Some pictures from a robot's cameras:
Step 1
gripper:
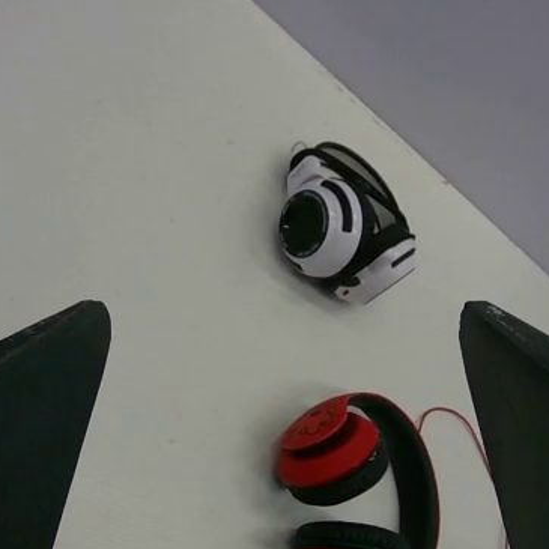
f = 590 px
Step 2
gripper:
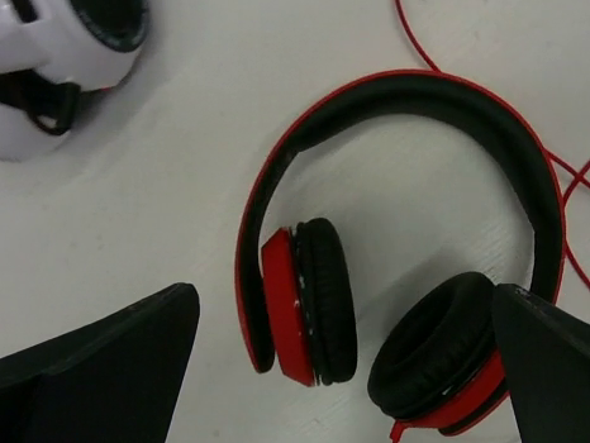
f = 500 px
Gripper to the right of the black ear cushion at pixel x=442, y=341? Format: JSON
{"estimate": false}
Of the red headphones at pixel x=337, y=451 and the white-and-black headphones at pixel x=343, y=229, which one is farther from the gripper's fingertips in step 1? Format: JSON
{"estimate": "white-and-black headphones"}
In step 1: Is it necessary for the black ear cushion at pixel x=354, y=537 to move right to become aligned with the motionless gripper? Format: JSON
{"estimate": false}
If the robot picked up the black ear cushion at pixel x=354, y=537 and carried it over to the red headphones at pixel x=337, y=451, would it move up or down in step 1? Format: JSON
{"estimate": "up"}
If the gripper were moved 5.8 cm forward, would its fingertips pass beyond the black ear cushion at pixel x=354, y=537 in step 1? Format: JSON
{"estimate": true}
